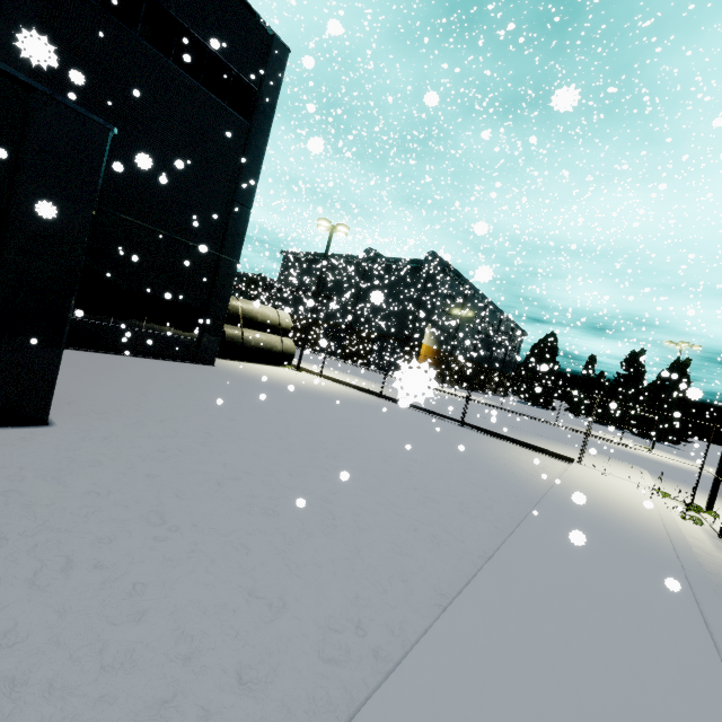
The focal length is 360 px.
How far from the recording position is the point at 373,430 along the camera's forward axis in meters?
12.2

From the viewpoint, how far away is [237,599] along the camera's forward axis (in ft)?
11.1

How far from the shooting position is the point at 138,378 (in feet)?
36.1

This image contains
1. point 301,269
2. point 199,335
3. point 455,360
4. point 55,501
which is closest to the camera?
point 55,501

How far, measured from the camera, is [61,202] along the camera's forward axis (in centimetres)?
563

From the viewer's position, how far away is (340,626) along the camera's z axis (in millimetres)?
3389

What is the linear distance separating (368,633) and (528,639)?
165cm

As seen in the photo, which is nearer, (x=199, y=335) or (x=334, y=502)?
(x=334, y=502)

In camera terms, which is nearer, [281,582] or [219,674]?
[219,674]

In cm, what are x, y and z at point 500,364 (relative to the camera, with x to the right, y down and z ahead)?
(3020, 86, 7825)

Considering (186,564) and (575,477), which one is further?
(575,477)

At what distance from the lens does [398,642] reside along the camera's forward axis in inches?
133

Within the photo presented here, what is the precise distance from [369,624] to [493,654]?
1161 millimetres

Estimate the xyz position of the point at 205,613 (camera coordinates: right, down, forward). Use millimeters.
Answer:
(-1355, 2202, 3152)

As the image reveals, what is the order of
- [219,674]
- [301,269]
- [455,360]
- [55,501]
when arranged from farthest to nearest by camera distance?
1. [301,269]
2. [455,360]
3. [55,501]
4. [219,674]

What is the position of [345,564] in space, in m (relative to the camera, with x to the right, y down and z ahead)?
(-0.18, 2.46, 4.36)

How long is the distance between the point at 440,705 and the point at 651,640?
319cm

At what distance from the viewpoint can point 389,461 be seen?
29.6 feet

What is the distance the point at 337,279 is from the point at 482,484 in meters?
50.6

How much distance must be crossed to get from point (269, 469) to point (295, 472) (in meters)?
0.50

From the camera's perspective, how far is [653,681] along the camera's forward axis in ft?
11.4

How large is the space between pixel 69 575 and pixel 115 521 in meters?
0.90

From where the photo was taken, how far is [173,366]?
47.8 ft
